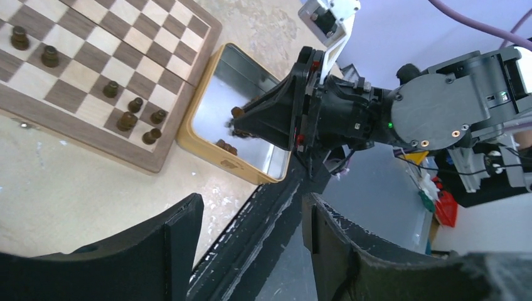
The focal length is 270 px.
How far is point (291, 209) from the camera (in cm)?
51.3
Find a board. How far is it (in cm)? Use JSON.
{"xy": [56, 97], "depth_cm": 29.4}
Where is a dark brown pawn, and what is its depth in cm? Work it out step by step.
Position in the image: (19, 37)
Opposite edges: (15, 26), (22, 50)
Size in the image = sqrt((22 - 15)^2 + (50 - 26)^2) = 25 px
Actual size ≈ 2.6 cm
Distance from the camera = focal length * actual size / size in the image = 270 * 2.6 / 25 = 28.1 cm
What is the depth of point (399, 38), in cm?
67.6
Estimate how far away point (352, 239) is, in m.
0.082
